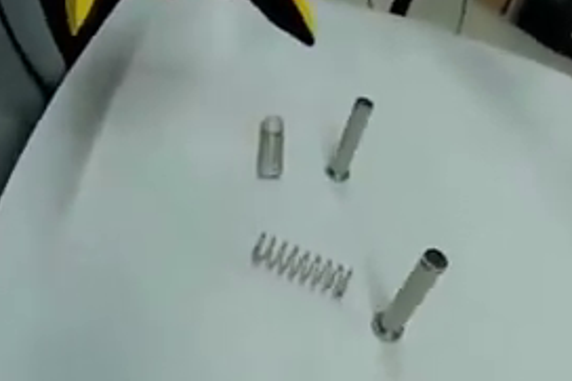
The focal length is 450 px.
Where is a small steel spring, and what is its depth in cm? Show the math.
Position in the image: (295, 264)
Endpoints: (254, 246), (345, 284)
Apparent size = sqrt((345 - 254)^2 + (284 - 246)^2) = 99 px
Actual size: about 5.3 cm
Depth = focal length * actual size / apparent size = 450 * 5.3 / 99 = 24.1 cm
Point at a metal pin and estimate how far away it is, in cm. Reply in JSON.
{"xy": [387, 323], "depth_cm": 21.8}
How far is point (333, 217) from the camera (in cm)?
27.0
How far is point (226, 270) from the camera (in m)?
0.219
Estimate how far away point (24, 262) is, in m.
0.178
